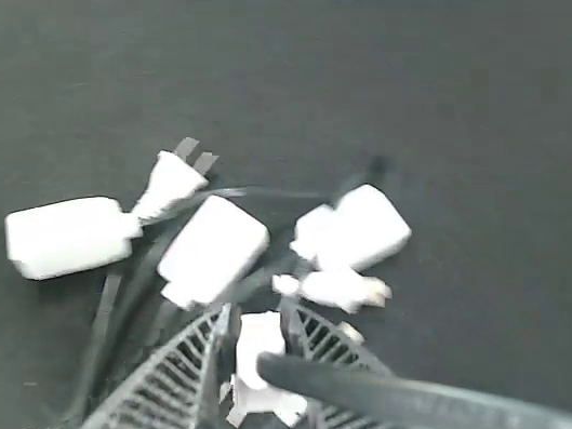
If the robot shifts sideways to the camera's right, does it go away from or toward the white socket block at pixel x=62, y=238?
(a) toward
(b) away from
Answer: b
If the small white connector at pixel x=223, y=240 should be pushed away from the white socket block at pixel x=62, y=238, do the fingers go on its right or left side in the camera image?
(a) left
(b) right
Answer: a
